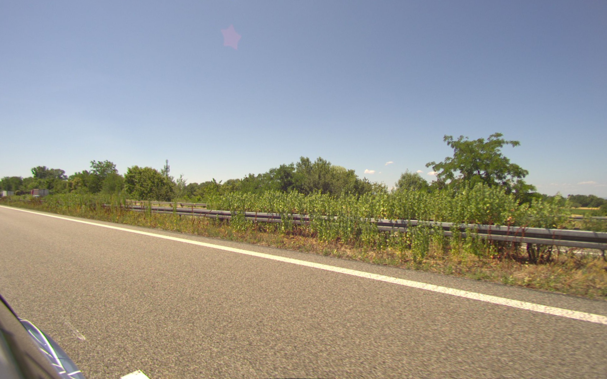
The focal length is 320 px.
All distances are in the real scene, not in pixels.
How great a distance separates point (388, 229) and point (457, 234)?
1.62 metres

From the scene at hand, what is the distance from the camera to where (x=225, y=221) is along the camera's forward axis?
13023 millimetres

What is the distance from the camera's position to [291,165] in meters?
44.1

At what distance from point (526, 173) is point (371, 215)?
83.4 feet

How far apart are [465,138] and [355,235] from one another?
1019 inches

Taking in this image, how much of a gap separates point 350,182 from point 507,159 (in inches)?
646

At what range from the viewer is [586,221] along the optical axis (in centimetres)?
571

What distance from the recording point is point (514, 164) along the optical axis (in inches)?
1015

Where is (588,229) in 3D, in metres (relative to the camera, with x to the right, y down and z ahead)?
(5.51, 0.75, 6.01)

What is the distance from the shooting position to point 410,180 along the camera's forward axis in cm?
3303

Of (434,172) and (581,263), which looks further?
(434,172)

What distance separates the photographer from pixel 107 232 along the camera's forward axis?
40.1ft

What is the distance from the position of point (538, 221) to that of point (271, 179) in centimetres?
3951

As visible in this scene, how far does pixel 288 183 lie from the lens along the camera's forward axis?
4239 centimetres

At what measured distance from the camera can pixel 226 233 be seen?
11.4 meters

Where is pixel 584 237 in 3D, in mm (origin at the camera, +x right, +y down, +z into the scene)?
(5033, 836, 5566)

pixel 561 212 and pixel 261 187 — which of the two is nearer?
pixel 561 212

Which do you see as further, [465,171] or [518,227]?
[465,171]

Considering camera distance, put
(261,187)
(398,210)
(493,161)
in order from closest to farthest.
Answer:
1. (398,210)
2. (493,161)
3. (261,187)

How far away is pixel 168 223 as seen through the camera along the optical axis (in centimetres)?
1399

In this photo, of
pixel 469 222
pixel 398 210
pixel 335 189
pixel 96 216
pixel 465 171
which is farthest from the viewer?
pixel 335 189

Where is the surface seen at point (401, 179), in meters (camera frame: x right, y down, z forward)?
(11.33, -0.91, 34.88)

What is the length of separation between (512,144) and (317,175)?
23307mm
